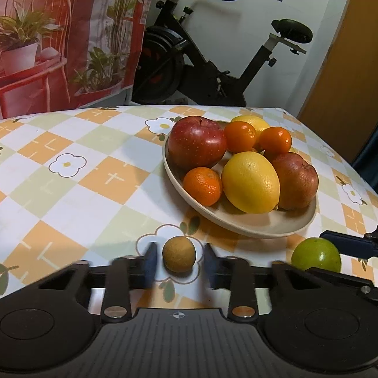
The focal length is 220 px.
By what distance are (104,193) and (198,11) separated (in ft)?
4.785

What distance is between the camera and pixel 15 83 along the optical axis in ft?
1.510

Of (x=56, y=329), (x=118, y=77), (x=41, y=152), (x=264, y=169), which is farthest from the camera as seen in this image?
(x=118, y=77)

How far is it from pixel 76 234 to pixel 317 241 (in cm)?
19.5

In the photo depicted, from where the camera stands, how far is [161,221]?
19.0cm

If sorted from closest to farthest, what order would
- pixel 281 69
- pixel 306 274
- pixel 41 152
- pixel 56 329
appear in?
pixel 56 329 → pixel 306 274 → pixel 41 152 → pixel 281 69

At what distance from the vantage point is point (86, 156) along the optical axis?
22.4 cm

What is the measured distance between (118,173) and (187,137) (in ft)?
0.268

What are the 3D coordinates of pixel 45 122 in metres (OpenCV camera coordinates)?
(-0.209, -0.101, 0.255)

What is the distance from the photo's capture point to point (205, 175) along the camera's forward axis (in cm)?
19.4

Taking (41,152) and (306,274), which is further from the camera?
(41,152)

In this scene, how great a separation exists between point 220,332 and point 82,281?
0.059 meters

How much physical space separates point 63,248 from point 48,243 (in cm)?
1.4

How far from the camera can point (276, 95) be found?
1.222 metres

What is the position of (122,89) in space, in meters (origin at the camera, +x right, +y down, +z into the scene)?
(-0.362, -0.561, 1.076)

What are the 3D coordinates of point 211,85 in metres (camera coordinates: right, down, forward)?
(0.126, -0.576, 1.095)

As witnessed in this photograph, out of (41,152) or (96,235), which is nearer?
(96,235)

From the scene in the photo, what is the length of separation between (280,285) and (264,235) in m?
0.102

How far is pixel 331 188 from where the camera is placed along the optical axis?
0.317 m

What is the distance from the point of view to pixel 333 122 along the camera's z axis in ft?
2.263

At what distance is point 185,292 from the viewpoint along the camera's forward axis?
14.8 centimetres

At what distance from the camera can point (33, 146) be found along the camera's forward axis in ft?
0.702

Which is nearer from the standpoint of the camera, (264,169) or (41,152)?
(264,169)
